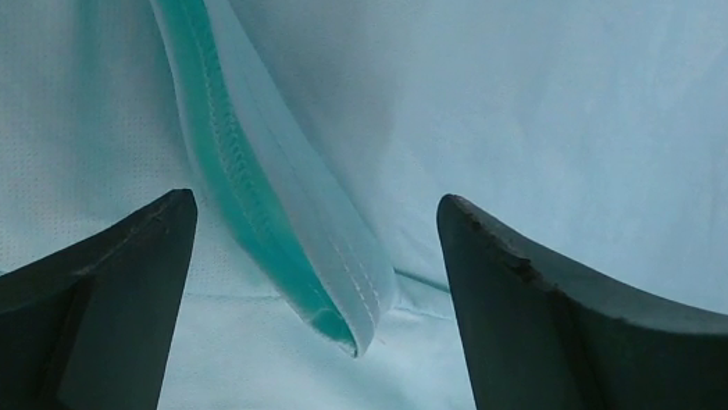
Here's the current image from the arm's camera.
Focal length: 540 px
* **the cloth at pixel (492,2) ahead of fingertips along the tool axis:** 2.7 inches.
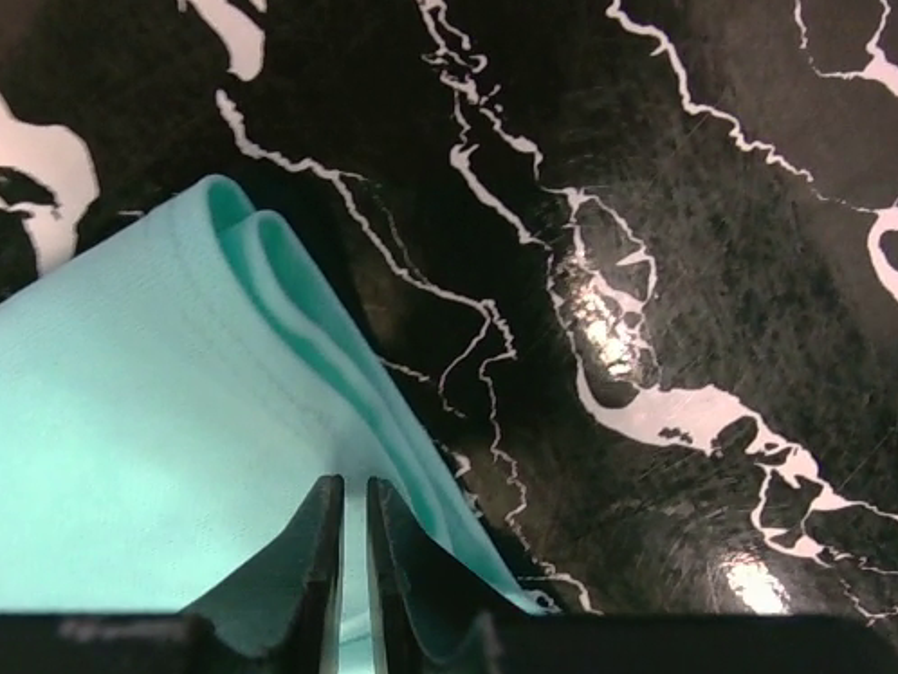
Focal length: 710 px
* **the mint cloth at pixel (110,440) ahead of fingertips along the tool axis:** 0.6 inches.
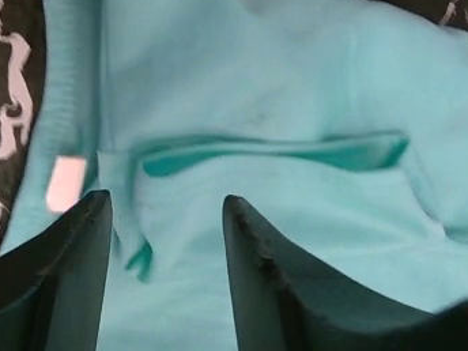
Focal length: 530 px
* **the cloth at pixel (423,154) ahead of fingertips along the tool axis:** 3.1 inches.
